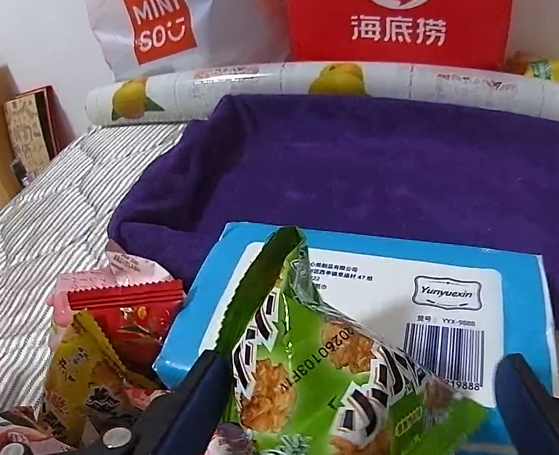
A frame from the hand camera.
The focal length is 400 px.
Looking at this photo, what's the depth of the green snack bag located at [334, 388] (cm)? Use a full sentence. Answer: The green snack bag located at [334, 388] sits 8.6 centimeters from the camera.
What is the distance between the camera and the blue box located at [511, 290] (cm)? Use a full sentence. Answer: Relative to the camera, the blue box located at [511, 290] sits at a depth of 14.2 centimeters.
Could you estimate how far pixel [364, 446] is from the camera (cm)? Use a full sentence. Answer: Pixel [364, 446] is at a depth of 7.7 centimeters.
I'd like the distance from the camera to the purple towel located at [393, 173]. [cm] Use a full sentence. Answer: The camera sees the purple towel located at [393, 173] at a depth of 31.2 centimeters.
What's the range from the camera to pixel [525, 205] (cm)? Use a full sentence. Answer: Pixel [525, 205] is at a depth of 26.1 centimeters.
